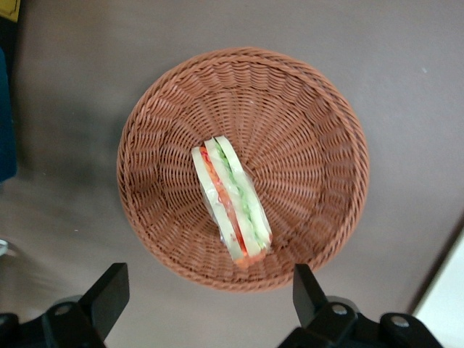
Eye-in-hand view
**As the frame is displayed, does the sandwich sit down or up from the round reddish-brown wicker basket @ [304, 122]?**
down

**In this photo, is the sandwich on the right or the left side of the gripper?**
right

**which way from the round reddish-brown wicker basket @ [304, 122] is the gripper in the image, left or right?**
left

